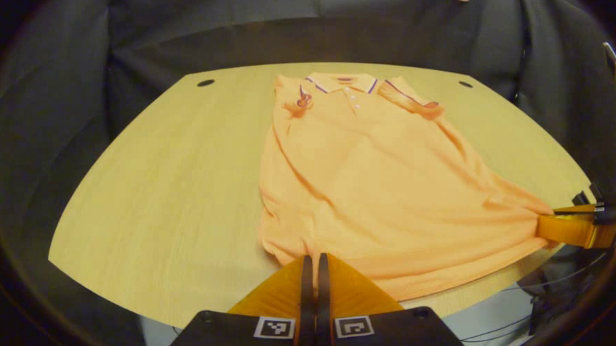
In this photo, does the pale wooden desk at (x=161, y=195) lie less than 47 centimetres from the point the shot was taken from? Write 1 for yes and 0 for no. 1
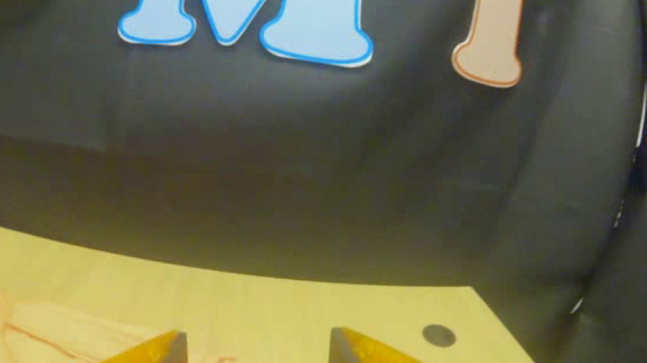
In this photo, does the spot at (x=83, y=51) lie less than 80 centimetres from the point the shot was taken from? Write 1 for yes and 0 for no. 1
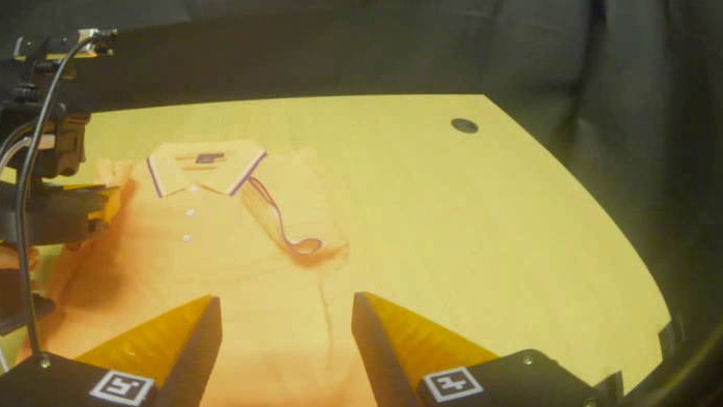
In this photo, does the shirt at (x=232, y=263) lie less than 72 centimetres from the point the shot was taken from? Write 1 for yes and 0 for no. 1
